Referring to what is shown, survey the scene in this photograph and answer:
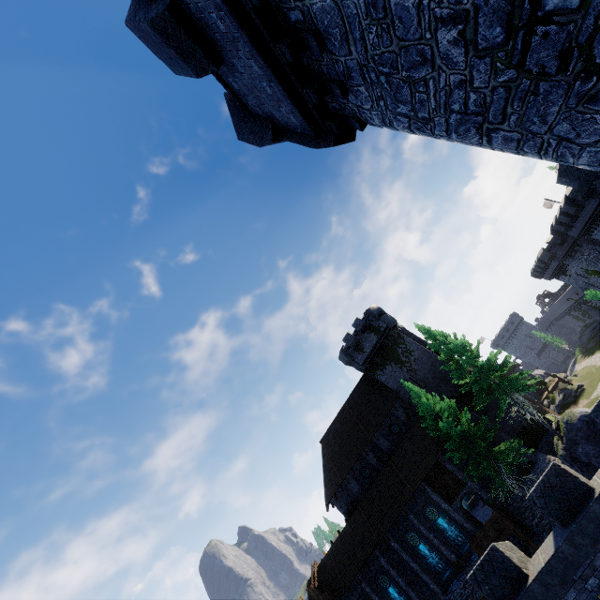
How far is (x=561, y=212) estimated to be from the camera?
35906mm

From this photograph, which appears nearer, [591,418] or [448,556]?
[591,418]

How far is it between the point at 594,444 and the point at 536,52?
2825 cm

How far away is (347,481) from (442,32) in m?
38.2

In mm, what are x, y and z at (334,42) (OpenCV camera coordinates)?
(568, -4269, 4977)

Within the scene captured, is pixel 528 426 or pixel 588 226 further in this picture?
pixel 588 226

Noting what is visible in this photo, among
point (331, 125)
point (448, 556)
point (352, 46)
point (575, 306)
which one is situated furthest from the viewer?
point (575, 306)

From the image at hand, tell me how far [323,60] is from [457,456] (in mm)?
27443

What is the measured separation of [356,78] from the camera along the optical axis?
5461 millimetres

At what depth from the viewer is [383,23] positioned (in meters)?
4.15

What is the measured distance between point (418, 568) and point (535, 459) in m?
13.9

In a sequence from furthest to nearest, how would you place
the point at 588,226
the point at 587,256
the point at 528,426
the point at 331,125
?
1. the point at 587,256
2. the point at 588,226
3. the point at 528,426
4. the point at 331,125

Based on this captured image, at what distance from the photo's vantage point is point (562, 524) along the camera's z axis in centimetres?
816

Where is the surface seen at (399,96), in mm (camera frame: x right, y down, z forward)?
(1752, -3579, 5266)

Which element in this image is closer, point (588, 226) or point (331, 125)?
point (331, 125)

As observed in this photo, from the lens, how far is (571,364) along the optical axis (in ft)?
245

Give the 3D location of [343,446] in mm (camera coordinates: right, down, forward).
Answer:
(5254, 17683, 36156)

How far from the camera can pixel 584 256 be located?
151 feet

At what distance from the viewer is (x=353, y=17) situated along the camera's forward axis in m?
4.32

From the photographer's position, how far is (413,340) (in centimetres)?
3406

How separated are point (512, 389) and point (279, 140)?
2531 centimetres

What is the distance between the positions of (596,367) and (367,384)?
49.2 m

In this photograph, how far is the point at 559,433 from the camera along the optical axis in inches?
885
